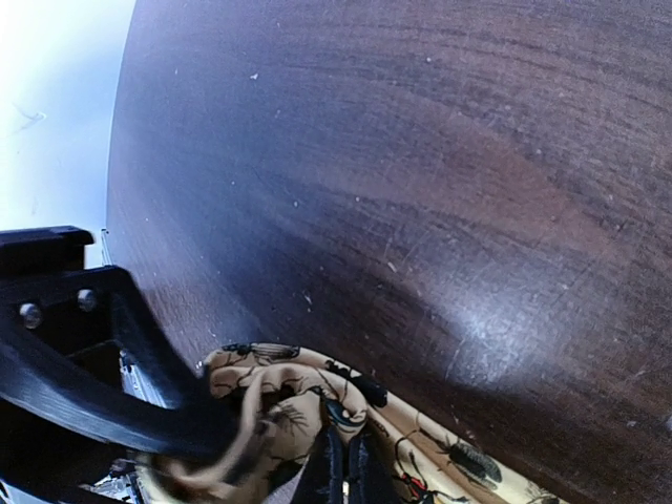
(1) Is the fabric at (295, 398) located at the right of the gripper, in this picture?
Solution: No
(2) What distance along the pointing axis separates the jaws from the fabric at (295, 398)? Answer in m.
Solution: 0.006m
